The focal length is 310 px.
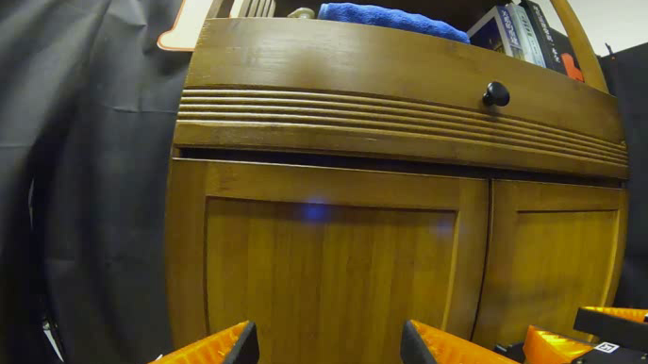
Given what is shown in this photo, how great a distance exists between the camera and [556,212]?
25.6 centimetres

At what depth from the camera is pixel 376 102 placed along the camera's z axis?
23.8 centimetres

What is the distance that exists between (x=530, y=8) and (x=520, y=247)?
21.86 inches

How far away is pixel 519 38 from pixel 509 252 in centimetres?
47.1

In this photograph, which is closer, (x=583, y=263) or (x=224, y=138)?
(x=224, y=138)

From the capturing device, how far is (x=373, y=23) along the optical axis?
28.8 cm

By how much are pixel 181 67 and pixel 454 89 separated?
61.5 cm

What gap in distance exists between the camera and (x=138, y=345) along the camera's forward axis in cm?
49.5

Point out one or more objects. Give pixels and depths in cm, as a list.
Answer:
- blue towel (388, 18): 28.8 cm

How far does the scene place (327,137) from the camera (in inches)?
8.91

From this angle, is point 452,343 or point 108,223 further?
point 108,223

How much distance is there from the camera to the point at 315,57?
240 millimetres

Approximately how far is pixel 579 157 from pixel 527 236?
0.421ft

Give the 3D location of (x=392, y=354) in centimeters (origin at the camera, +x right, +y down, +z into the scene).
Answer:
(6.2, 17.7, 22.7)

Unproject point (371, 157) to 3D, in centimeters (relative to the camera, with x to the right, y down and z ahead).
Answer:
(3.6, -2.2, 23.0)

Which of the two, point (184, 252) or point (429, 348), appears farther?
point (184, 252)

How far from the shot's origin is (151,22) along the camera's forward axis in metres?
0.579

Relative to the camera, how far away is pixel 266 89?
22.8cm
